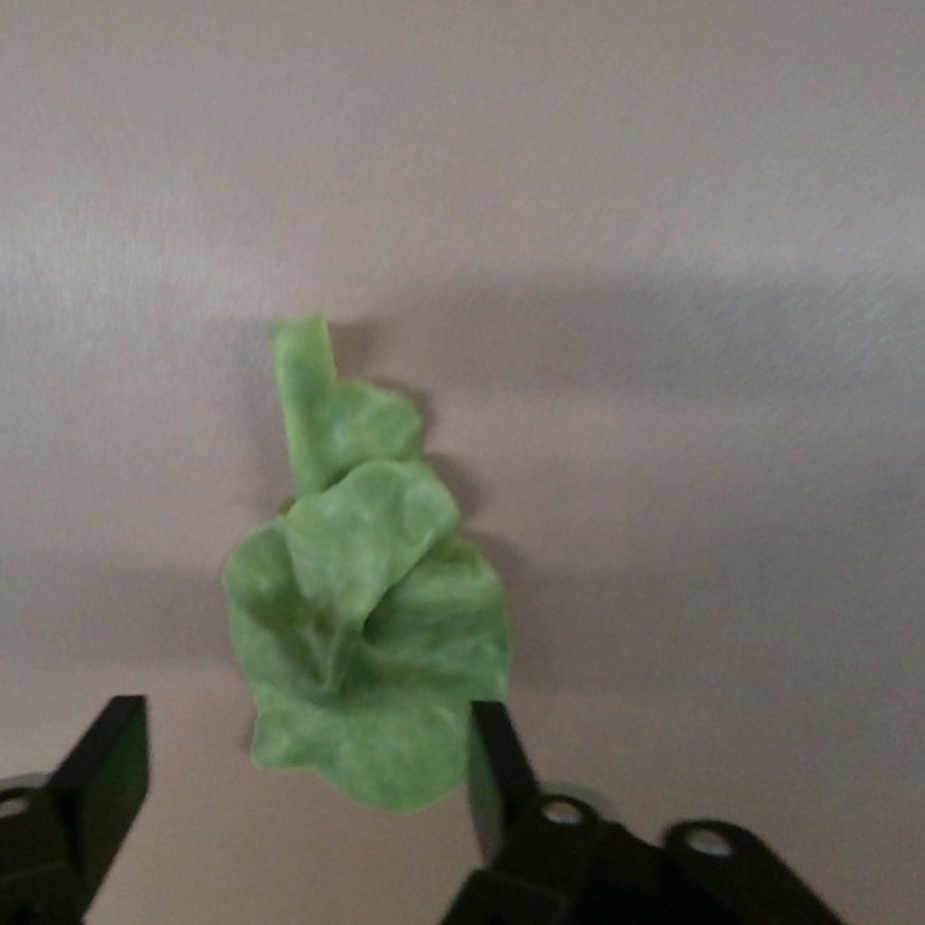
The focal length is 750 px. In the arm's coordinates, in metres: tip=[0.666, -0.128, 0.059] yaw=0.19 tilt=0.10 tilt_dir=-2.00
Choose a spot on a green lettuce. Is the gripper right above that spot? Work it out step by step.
Green lettuce: at (369, 615)
Spot straight below the gripper: (329, 658)
Gap right in the picture ≈ 0.012 m
Gap up in the picture ≈ 0.013 m
Picture right, in the arm's axes = (cos(yaw), sin(yaw)) = (cos(0.19), sin(0.19)) = (0.982, 0.189)
Picture up, in the arm's axes = (-sin(yaw), cos(yaw)) = (-0.189, 0.982)
Move = gap right × picture right + gap up × picture up = 0.012 × (0.982, 0.189) + 0.013 × (-0.189, 0.982) = (0.009, 0.015) m
Target = tip + move = (0.666, -0.128) + (0.009, 0.015) = (0.675, -0.113) m
Distance to move = √(0.009² + 0.015²) = 0.017 m
Lined up (within 0.02 m)? 0.017 < 0.02, so yes
